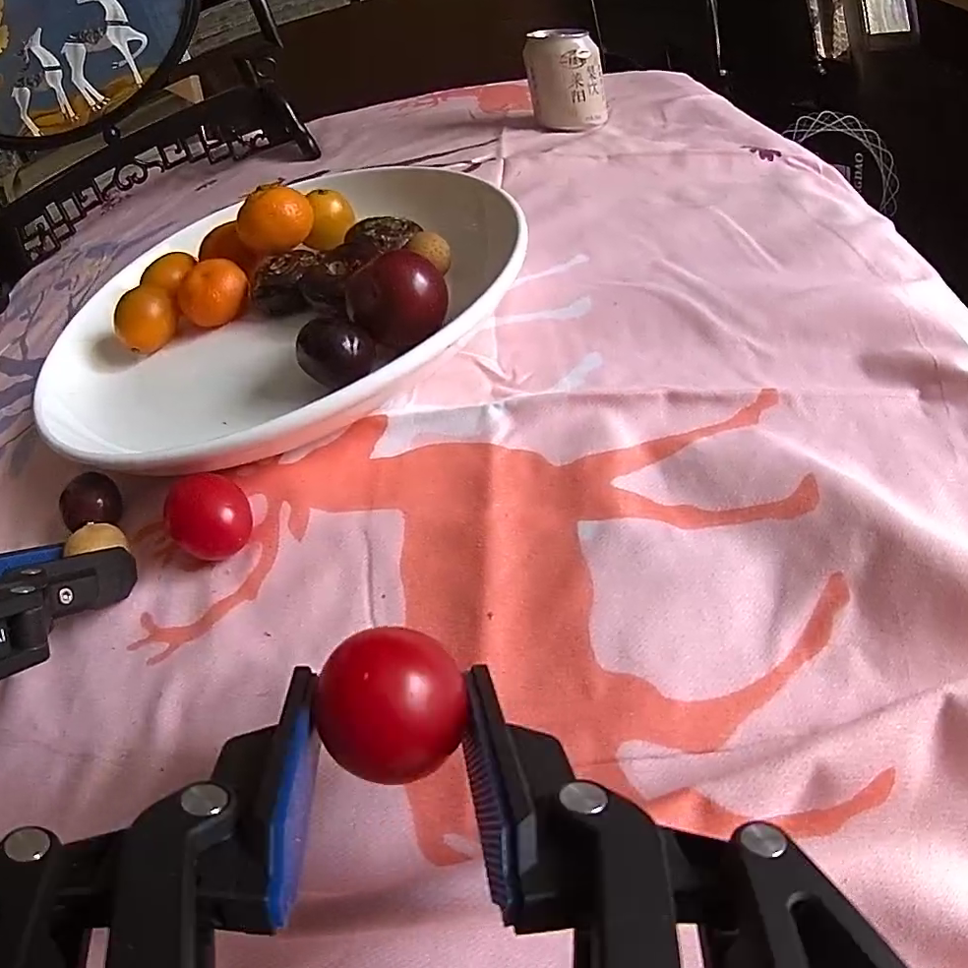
Horizontally in the camera view, the space between the drink can at 559,56 and the red tomato at 390,691 lies on which side of the red tomato at 390,691, right or left?
right
Would turning the camera right swing it toward or away from the white plate at 225,397?
away from
If the red tomato at 390,691 and the drink can at 559,56 traded places in a tray, with the drink can at 559,56 moving to where the red tomato at 390,691 is, which way in the image would the drink can at 559,56 move, right or left?
left
Suppose the photo is turned upside down. Does the drink can at 559,56 end up nearer the bottom than the red tomato at 390,691?
yes
